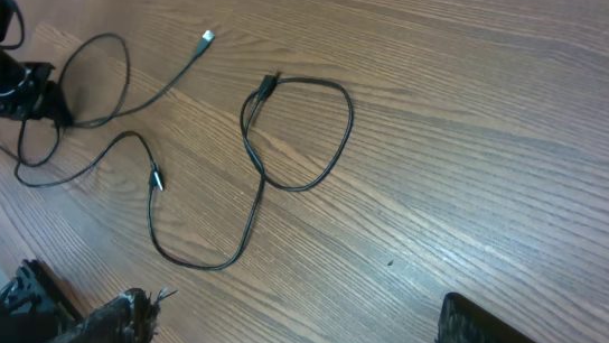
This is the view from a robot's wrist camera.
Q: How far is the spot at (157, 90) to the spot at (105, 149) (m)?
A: 0.133
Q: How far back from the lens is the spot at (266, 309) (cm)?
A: 42.3
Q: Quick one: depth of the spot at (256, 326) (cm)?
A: 42.3
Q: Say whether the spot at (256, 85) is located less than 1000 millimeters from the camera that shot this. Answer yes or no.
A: Yes.
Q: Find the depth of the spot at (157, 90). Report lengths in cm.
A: 59.3
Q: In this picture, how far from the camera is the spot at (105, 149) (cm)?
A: 60.3
